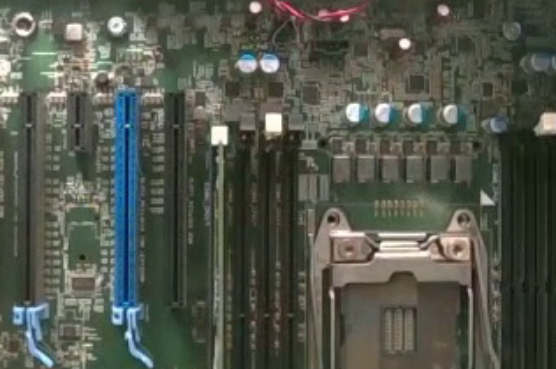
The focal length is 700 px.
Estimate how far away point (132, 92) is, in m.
0.292
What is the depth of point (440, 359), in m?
0.298
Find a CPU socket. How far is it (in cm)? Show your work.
Position in the image: (395, 329)
Edges: (308, 328), (486, 328)
Size in the image = 486 - 308 = 178 px
True size ≈ 7.8 cm
Depth = focal length * true size / size in the image = 700 * 7.8 / 178 = 30.7 cm
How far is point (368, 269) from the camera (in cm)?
29.2
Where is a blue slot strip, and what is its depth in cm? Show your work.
Position in the image: (125, 113)
Edges: (119, 90), (132, 355)
Size in the image = sqrt((132 - 119)^2 + (355 - 90)^2) = 265 px
True size ≈ 11.0 cm
Depth = focal length * true size / size in the image = 700 * 11.0 / 265 = 29.1 cm
